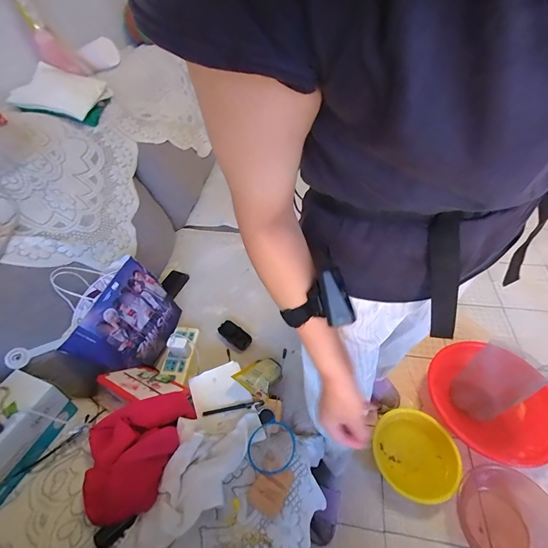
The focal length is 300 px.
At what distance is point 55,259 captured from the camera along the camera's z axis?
724 mm

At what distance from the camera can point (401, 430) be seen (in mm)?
1027

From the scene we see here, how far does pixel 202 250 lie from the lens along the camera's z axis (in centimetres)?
116.0

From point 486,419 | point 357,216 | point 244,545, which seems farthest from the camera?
point 486,419

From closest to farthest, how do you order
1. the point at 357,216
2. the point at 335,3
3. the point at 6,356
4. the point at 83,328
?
the point at 335,3, the point at 357,216, the point at 6,356, the point at 83,328

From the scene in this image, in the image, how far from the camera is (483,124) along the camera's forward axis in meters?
0.17

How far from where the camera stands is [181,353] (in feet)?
2.77

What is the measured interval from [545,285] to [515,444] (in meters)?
0.84

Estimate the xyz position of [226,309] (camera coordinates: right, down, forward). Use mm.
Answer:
(-155, 118, 982)

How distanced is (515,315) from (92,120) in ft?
5.98

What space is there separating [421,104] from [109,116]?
1.14 meters

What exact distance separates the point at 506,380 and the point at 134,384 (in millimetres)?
1063

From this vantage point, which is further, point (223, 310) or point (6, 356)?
point (223, 310)

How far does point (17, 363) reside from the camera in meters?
0.61

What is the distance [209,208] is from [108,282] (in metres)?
0.67

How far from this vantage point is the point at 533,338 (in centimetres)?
125.8

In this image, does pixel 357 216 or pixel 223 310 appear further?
pixel 223 310

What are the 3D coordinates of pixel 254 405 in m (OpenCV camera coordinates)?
(-0.045, 0.300, 0.683)

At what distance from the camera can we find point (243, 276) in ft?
3.54

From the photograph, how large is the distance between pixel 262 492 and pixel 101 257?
694mm

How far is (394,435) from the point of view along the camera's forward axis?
1024mm

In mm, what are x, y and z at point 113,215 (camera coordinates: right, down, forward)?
(-490, -180, 911)

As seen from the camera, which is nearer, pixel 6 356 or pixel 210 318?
pixel 6 356
